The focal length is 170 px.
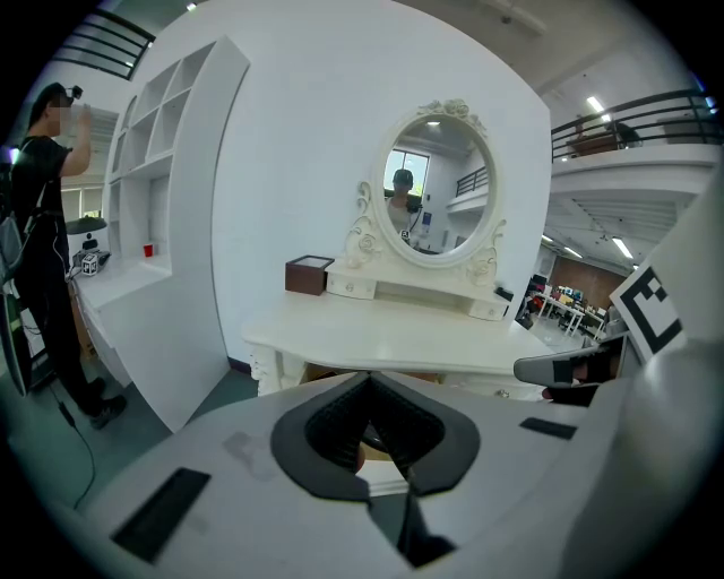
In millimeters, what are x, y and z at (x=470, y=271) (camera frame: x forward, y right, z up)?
(663, 445, 70)

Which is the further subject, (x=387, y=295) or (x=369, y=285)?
(x=387, y=295)

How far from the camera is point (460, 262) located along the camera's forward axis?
0.644m

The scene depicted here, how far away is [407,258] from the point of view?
0.646 m

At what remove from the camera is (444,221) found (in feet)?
2.083

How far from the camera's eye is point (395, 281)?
0.573m

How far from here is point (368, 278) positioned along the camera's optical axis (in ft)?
1.846

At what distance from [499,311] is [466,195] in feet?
1.617

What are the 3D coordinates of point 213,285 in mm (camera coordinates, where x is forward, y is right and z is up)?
(756, -830, 16)

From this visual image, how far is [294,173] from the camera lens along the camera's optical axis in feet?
1.975

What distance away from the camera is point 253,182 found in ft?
1.999

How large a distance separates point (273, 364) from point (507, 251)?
965mm

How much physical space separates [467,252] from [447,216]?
16.9cm

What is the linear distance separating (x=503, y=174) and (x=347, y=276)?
771mm

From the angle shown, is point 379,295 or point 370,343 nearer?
point 370,343

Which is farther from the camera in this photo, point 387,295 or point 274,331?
point 387,295

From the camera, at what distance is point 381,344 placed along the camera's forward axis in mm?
371

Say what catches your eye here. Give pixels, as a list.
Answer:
- standing person (40, 227)
